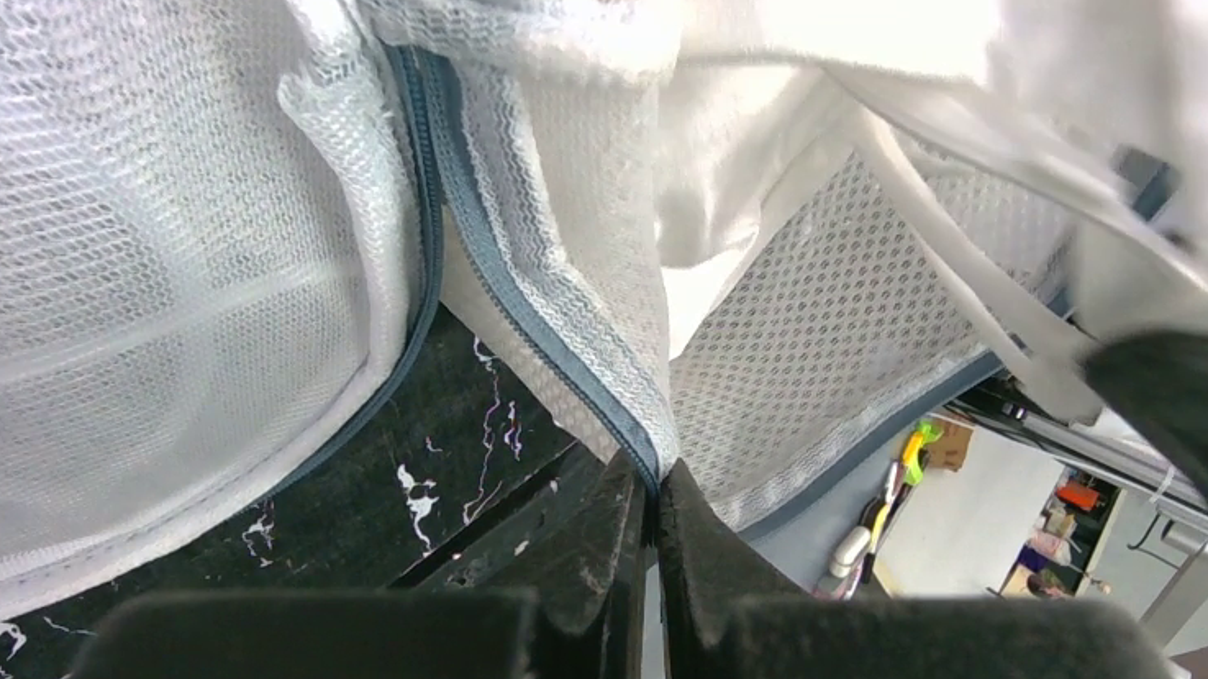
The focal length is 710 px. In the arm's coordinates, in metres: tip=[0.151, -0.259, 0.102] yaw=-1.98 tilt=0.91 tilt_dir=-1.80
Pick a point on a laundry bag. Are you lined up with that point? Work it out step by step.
Laundry bag: at (748, 189)
Going straight down, the gripper lands at: (427, 323)
Gap right in the picture ≈ 0.053 m
Gap up in the picture ≈ 0.036 m
Picture right, in the arm's axes = (cos(yaw), sin(yaw)) = (cos(-1.98), sin(-1.98)) = (-0.398, -0.917)
Picture up, in the arm's axes = (-sin(yaw), cos(yaw)) = (0.917, -0.398)
Move = gap right · picture right + gap up · picture up = 0.053 · (-0.398, -0.917) + 0.036 · (0.917, -0.398) = (0.012, -0.063) m
New position = tip + move = (0.151, -0.259) + (0.012, -0.063) = (0.163, -0.322) m
Length of the move = √(0.012² + (-0.063)²) = 0.064 m
Lined up (within 0.02 m)? 0.064 ≥ 0.02, so no
